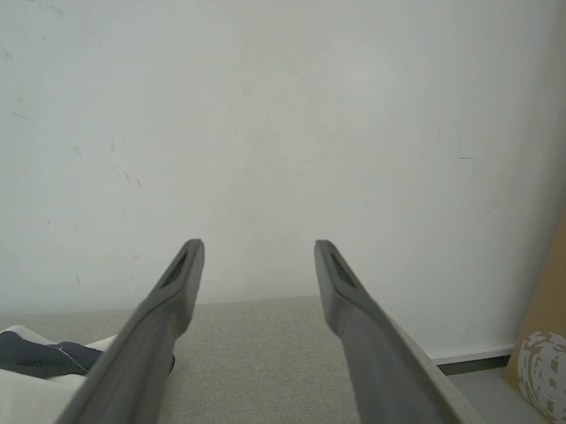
From this vantage point, how far off is the surface at (167, 205), in inches? Number only.
21.4
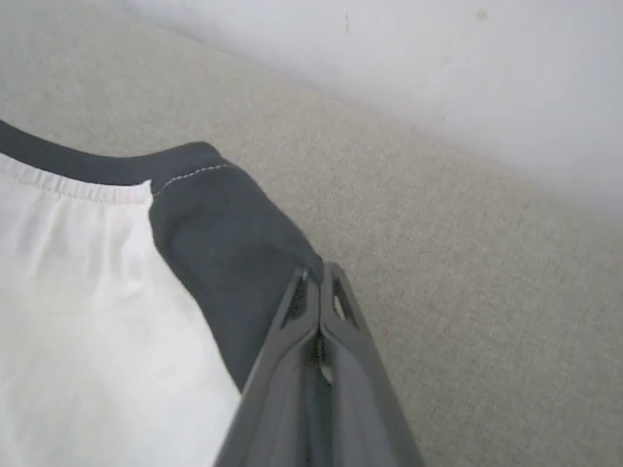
From this vantage point, how far off is the surface at (603, 229), in inches? Number only.
9.2
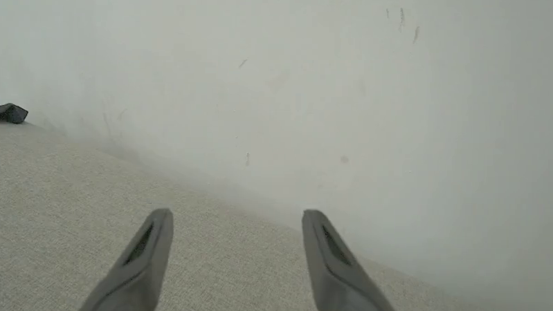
From this vantage point, how far off is the surface at (394, 212), in inches? Number only.
17.2
